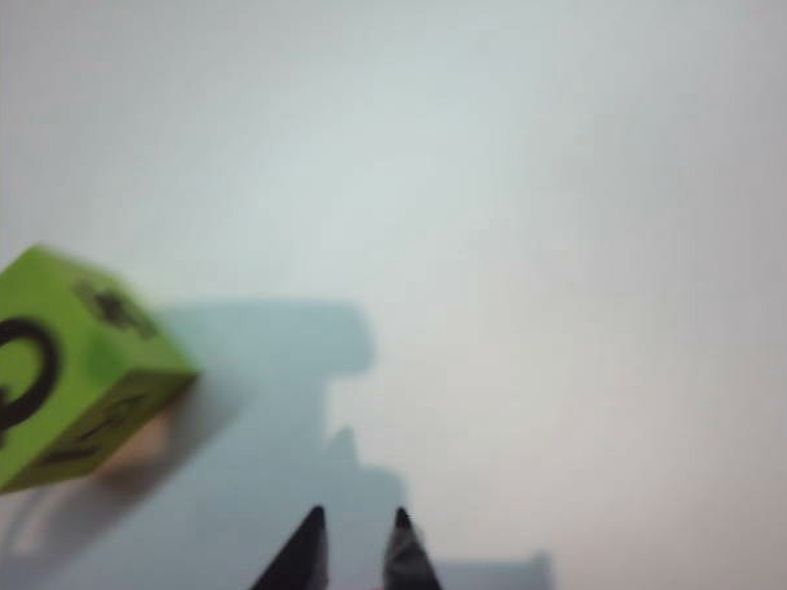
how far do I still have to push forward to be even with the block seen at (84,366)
approx. 7.4 cm
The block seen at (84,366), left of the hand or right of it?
left
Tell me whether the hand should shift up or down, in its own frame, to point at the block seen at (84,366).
down
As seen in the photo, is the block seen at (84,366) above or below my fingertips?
above
